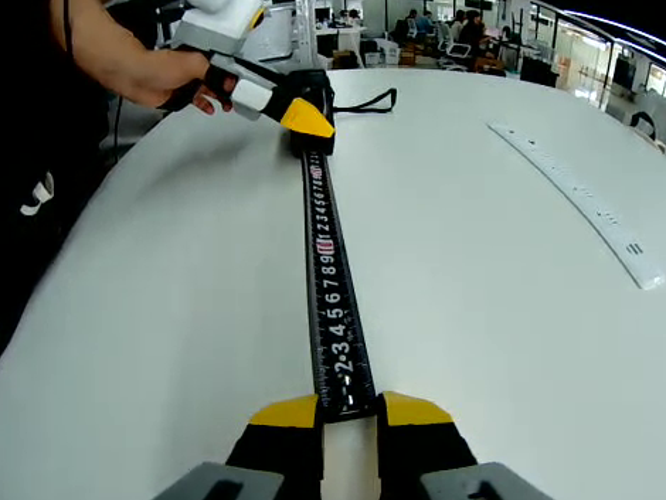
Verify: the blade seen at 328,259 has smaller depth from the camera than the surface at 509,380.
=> no
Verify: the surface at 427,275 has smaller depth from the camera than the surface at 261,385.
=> no
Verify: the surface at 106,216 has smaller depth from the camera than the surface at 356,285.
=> no
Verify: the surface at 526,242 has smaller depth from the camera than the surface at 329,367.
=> no
